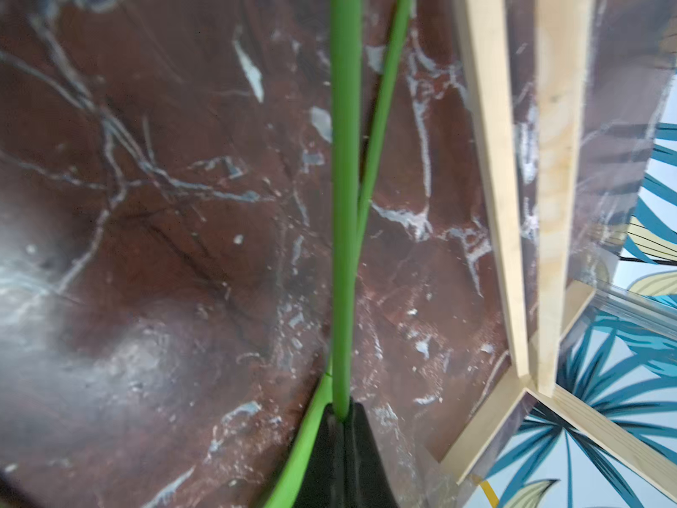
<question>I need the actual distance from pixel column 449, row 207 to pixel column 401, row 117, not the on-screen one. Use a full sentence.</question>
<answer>From pixel column 449, row 207 to pixel column 401, row 117 it is 6.1 cm.</answer>
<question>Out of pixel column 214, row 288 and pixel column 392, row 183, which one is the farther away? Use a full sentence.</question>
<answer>Ranking pixel column 214, row 288 and pixel column 392, row 183 by depth, the farther comes out as pixel column 392, row 183.</answer>
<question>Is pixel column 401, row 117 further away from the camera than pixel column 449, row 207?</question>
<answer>No.</answer>
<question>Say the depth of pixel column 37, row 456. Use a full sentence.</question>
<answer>The distance from the camera to pixel column 37, row 456 is 8.7 cm.</answer>
